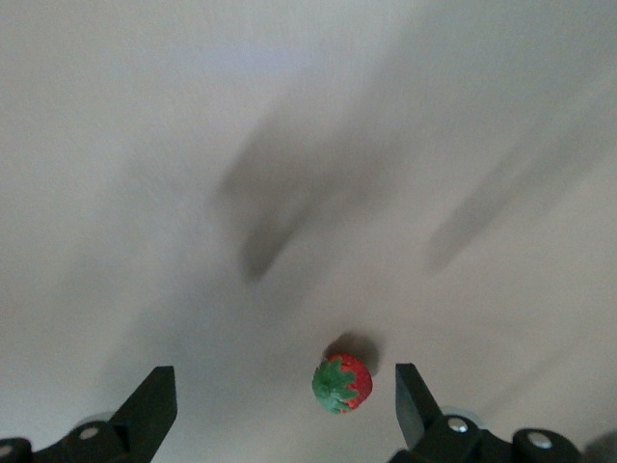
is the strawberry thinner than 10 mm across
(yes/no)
no
